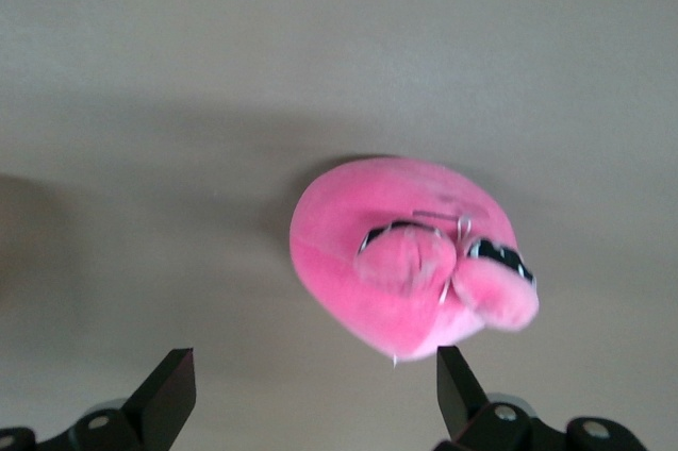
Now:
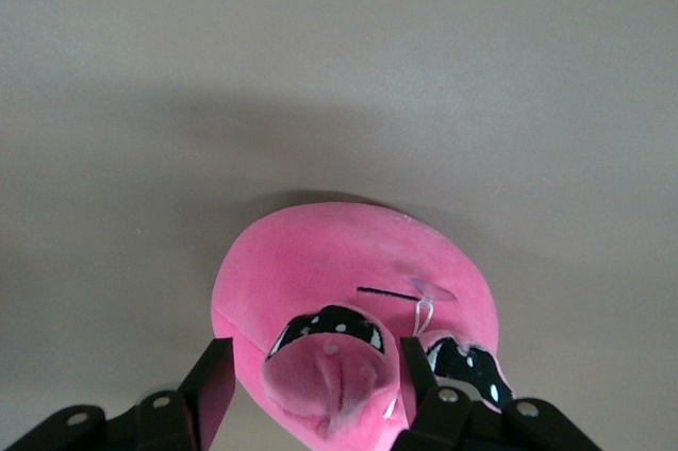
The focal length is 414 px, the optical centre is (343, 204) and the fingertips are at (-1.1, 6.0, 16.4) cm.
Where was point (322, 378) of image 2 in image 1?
[405, 254]
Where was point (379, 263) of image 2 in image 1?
[426, 195]
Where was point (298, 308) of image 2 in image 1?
[370, 226]
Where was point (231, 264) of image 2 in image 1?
[307, 203]
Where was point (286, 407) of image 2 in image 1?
[378, 280]
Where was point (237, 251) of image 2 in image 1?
[311, 193]
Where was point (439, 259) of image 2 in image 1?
[470, 194]
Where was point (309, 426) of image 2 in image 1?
[397, 287]
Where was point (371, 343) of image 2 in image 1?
[435, 234]
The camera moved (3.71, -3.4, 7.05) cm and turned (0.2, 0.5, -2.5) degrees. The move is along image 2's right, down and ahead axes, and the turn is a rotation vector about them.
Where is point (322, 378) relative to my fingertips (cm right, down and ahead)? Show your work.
Same point in image 1: (405, 254)
Lens distortion: small
Without the rotation = (405, 254) rotated by (-0.2, -0.5, 2.5) degrees = (399, 258)
Disparity in y = 258 - 378 = -120 px
Pixels from centre = 258 - 204 = 54 px
Depth = (focal length × move down - pixels from centre × move ahead) / disparity = (414 × (-3.4) - 54 × 7.05) / (-120) = (-1407.6 - 380.7) / (-120) = -1788.3 / (-120) = 14.9 cm
Right of the camera = (x - centre x) × depth / focal length = (322 - 343) × 14.9 / 414 = -0.8 cm
Down from the camera = (y - centre y) × depth / focal length = (378 - 204) × 14.9 / 414 = 6.3 cm
From the fingertips = (right, down, depth) - fingertips = (-0.8, 6.3, 14.9) - (-1.1, 6.0, 16.4) = (0.3, 0.3, -1.5) cm
If I closed now, would that point be between the fingertips? yes
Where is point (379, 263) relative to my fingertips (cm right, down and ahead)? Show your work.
Same point in image 1: (426, 195)
Lens distortion: small
Without the rotation = (426, 195) rotated by (-0.2, -0.5, 2.5) degrees = (423, 200)
Disparity in y = 200 - 263 = -63 px
Pixels from centre = 200 - 204 = -4 px
Depth = (focal length × move down - pixels from centre × move ahead) / disparity = (414 × (-3.4) - (-4) × 7.05) / (-63) = (-1407.6 - (-28.2)) / (-63) = -1379.4 / (-63) = 21.9 cm
Right of the camera = (x - centre x) × depth / focal length = (379 - 343) × 21.9 / 414 = 1.9 cm
Down from the camera = (y - centre y) × depth / focal length = (263 - 204) × 21.9 / 414 = 3.1 cm
From the fingertips = (right, down, depth) - fingertips = (1.9, 3.1, 21.9) - (-1.1, 6.0, 16.4) = (3.0, -2.9, 5.5) cm
If I closed now, would that point be between the fingertips? no
